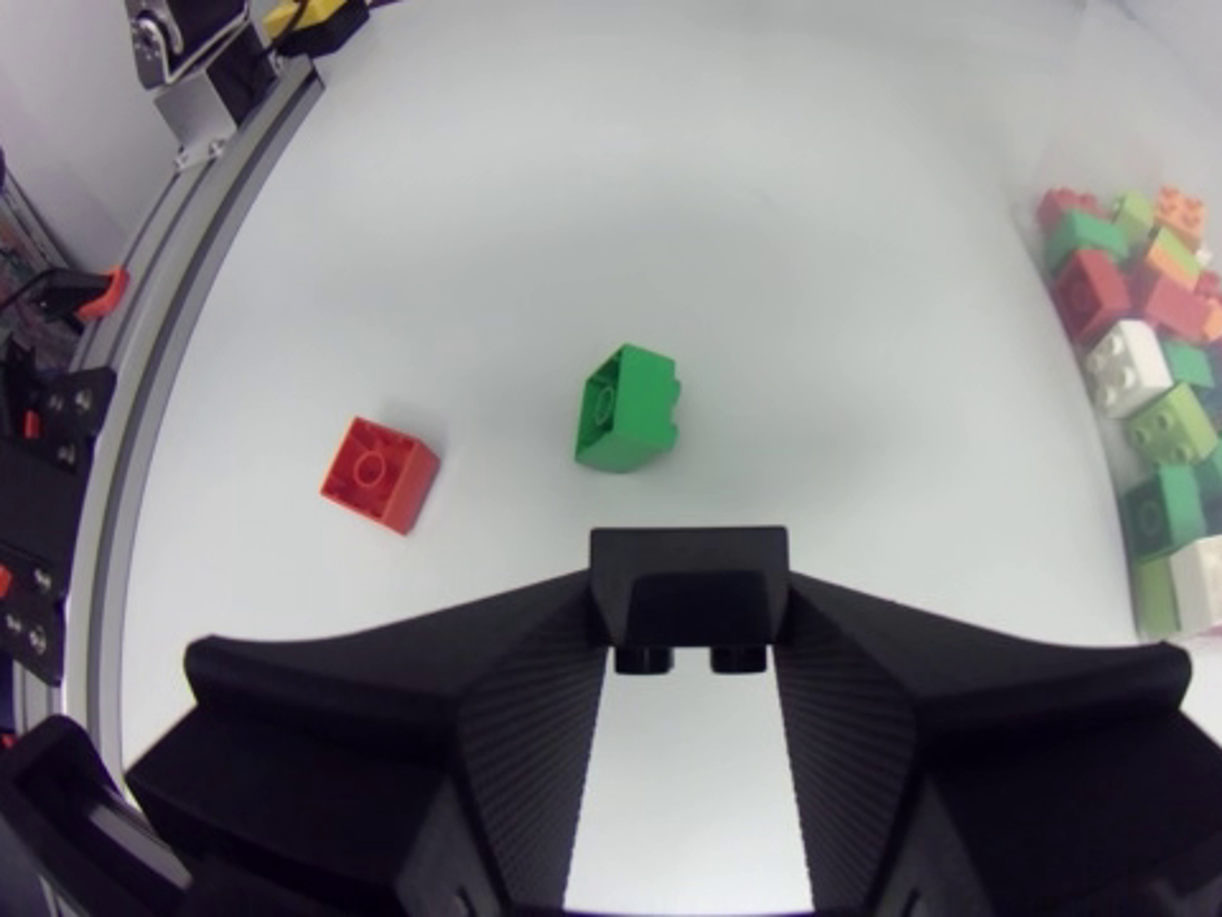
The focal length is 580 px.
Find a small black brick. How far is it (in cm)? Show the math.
Location: (688, 615)
Endpoints: (689, 528), (689, 645)
Size in pixels = 645 − 528 = 117 px
Actual size ≈ 2.0 cm
Distance = focal length × actual size ÷ size in pixels = 580 × 2.0 ÷ 117 = 9.9 cm
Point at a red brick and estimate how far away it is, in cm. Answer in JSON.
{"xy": [378, 472], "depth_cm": 18.5}
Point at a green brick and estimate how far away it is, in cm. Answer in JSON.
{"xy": [627, 411], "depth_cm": 17.4}
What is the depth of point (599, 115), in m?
0.285
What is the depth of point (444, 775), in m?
0.038
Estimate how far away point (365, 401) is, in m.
0.211
